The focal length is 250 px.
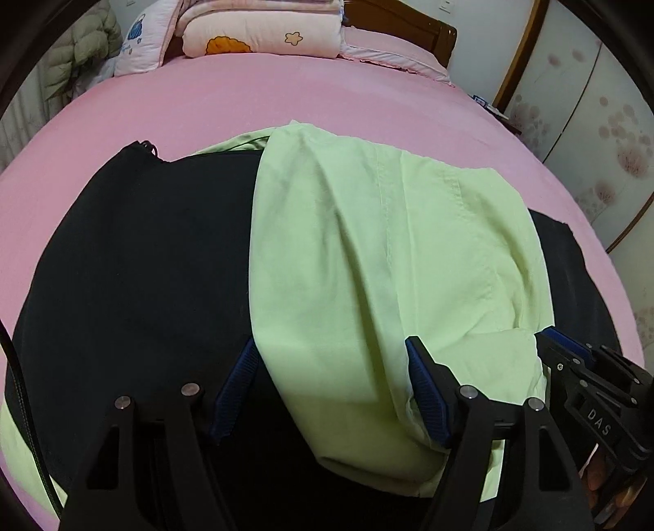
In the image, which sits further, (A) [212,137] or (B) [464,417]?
(A) [212,137]

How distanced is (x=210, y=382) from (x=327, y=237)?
96 mm

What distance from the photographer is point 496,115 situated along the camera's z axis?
3.525 ft

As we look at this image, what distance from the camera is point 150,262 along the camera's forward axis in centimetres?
14.3

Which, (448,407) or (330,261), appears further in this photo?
(330,261)

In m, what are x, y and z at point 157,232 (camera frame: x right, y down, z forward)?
(-0.124, -0.033, 0.154)

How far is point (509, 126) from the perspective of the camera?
3.652ft

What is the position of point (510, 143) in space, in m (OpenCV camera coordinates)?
(0.676, -0.489, 0.635)

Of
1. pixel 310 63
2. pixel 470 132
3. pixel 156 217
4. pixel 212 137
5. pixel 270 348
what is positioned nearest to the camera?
pixel 270 348

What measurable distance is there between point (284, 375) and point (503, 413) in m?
0.094

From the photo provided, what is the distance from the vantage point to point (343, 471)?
0.096 metres

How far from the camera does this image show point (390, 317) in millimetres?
114

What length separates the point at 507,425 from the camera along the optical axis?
0.055m

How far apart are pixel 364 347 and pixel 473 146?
1.969 feet

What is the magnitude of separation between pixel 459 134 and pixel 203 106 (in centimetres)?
58.4

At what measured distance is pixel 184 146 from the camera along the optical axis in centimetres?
27.3

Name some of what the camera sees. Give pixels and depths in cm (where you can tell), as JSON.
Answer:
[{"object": "pink bed", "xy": [286, 105], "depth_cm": 38.0}, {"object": "pale green garment", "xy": [368, 253]}, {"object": "black garment", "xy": [134, 266], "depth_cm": 13.9}]

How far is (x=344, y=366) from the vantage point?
11.2 cm
